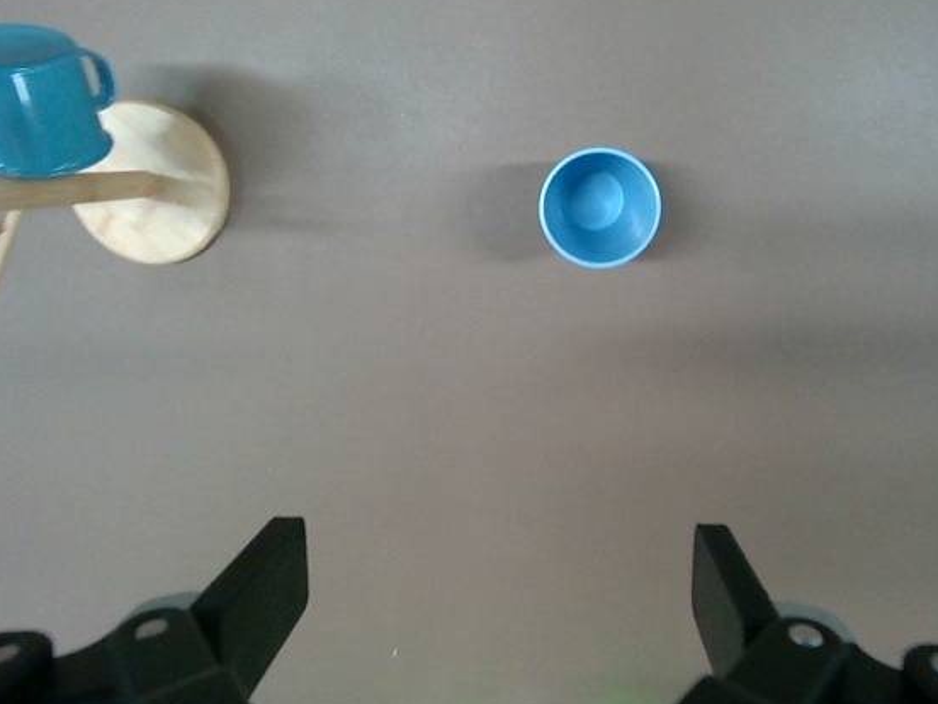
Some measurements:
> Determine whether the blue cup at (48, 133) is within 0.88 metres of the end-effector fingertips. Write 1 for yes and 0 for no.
1
